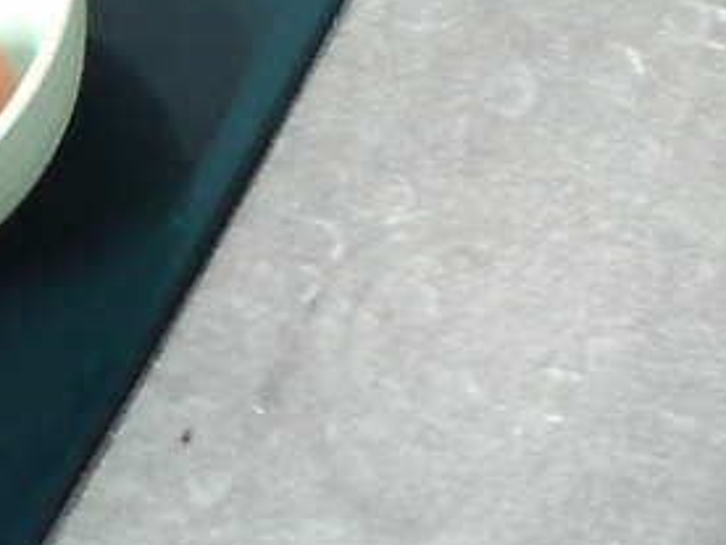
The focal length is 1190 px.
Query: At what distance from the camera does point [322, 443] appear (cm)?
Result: 26.8
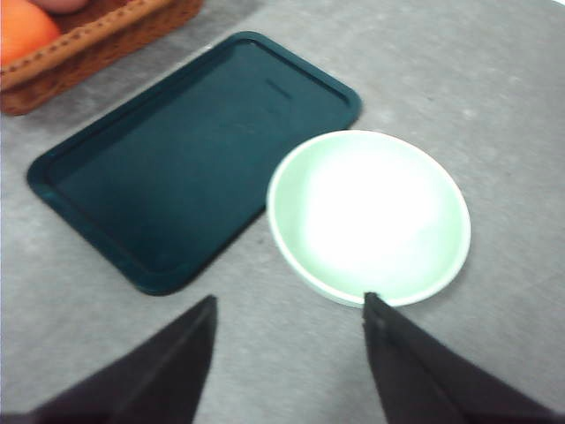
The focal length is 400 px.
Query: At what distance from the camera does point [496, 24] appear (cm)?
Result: 49.3
